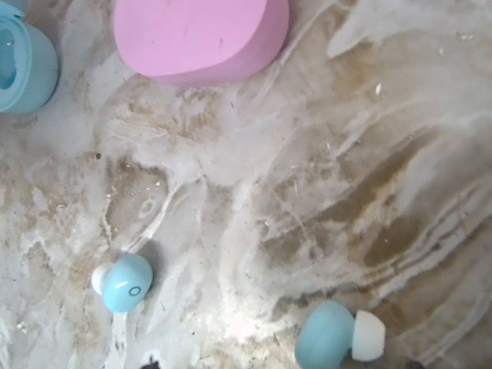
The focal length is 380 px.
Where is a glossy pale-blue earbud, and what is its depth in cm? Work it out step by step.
Position in the image: (122, 283)
Opposite edges: (102, 296), (149, 264)
Span in pixels = sqrt((149 - 102)^2 + (296 - 264)^2) = 57 px
Actual span: about 2.0 cm
Distance from the camera = focal length * actual span / span in pixels = 380 * 2.0 / 57 = 13.3 cm
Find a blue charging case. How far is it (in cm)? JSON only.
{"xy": [5, 62], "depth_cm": 17.0}
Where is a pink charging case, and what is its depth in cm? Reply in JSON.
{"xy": [200, 18], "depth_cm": 11.4}
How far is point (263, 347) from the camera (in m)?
0.130
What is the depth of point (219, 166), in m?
0.140
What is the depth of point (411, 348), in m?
0.112
